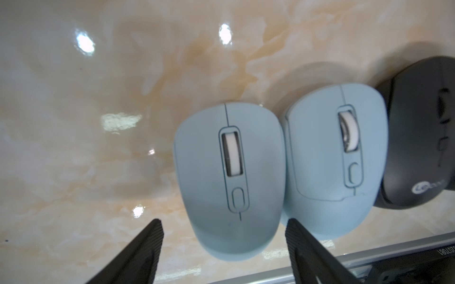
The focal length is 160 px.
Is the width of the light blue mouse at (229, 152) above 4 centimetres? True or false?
true

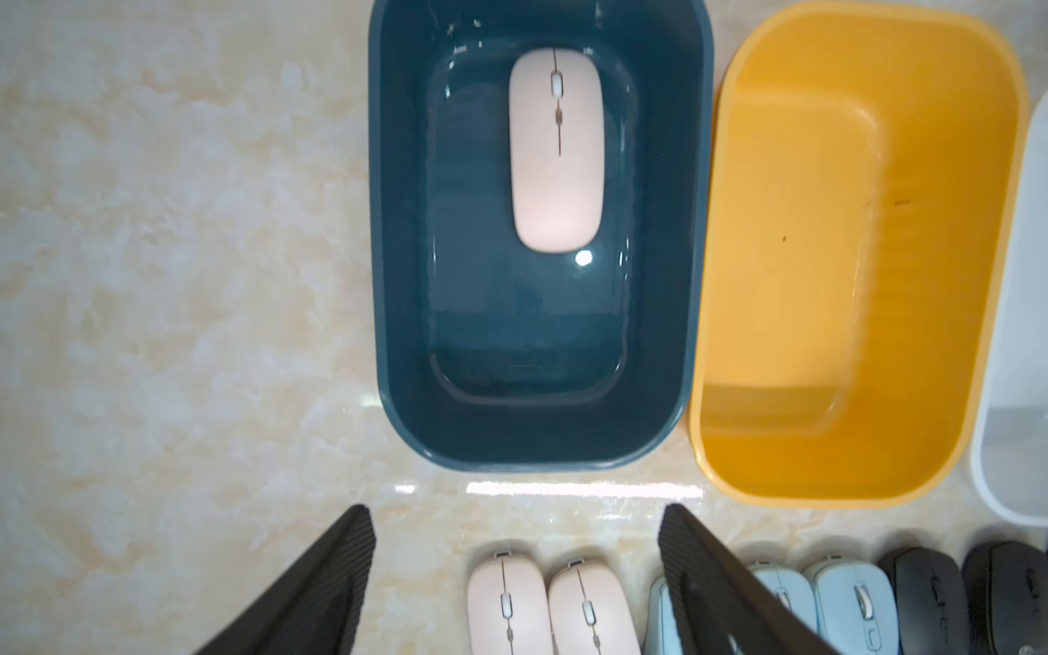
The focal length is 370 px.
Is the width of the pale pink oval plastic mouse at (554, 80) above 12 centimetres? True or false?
false

